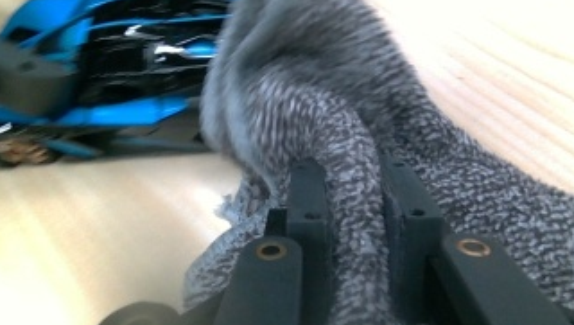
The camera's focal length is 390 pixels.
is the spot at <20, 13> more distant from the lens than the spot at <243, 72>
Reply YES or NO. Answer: YES
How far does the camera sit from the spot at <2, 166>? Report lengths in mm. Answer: 157 mm
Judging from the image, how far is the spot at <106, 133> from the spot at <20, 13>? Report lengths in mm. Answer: 67 mm
